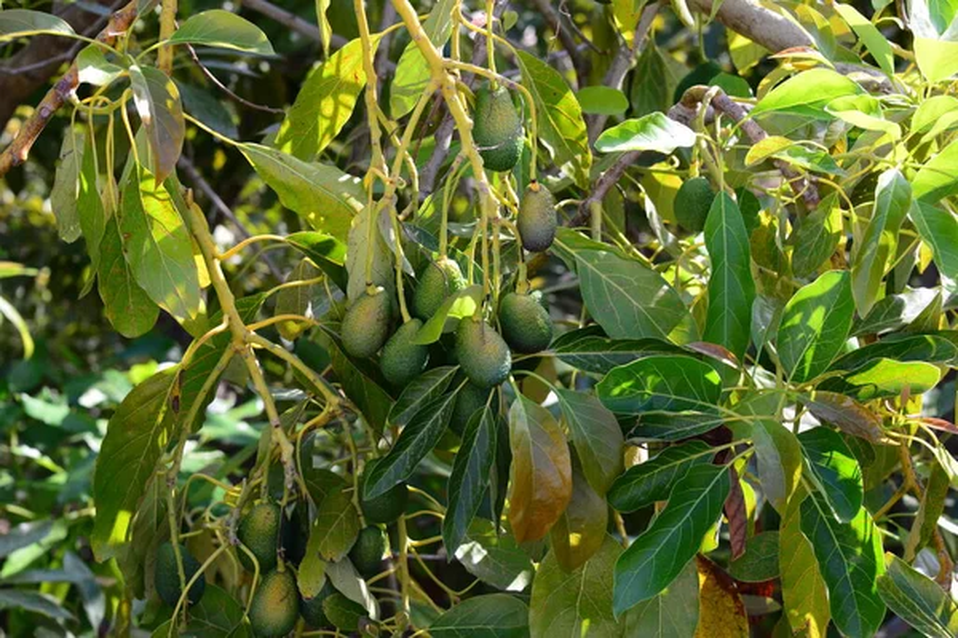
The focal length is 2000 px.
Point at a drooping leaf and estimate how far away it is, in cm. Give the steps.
Location: (728, 278)
Edges: (725, 193), (738, 358)
Apparent span = √((738 - 725)² + (358 - 193)²) = 166 px
Real span ≈ 17.3 cm
Distance = focal length · real span / apparent span = 2000 · 17.3 / 166 = 208.4 cm
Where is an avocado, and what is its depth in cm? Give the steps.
Location: (497, 128)
Edges: (490, 88), (503, 169)
Apparent span = √((503 - 490)² + (169 - 88)²) = 82 px
Real span ≈ 8.6 cm
Distance = focal length · real span / apparent span = 2000 · 8.6 / 82 = 209.8 cm
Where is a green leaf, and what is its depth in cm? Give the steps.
Location: (130, 458)
Edges: (98, 559), (166, 369)
Apparent span = √((166 - 98)² + (559 - 369)²) = 202 px
Real span ≈ 23.7 cm
Distance = focal length · real span / apparent span = 2000 · 23.7 / 202 = 234.7 cm
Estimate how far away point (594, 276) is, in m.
2.19
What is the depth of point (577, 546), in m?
2.09
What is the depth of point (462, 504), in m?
2.03
